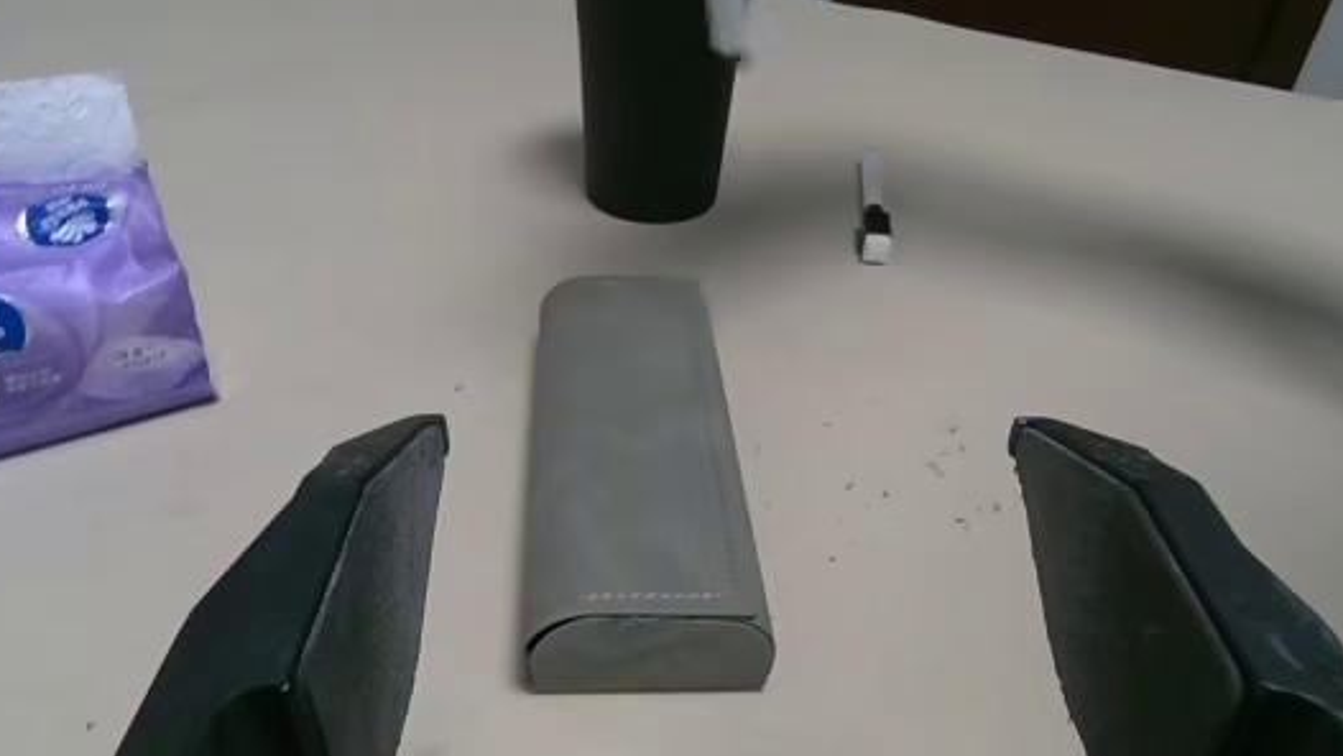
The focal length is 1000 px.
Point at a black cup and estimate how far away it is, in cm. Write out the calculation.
Location: (654, 83)
Edges: (584, 70), (729, 58)
Size in the image = sqrt((729 - 584)^2 + (70 - 58)^2) = 145 px
Real size: about 5.9 cm
Depth = focal length * real size / size in the image = 1000 * 5.9 / 145 = 40.7 cm
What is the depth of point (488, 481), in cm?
29.9
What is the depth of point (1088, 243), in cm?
45.1
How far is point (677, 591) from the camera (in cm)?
23.3
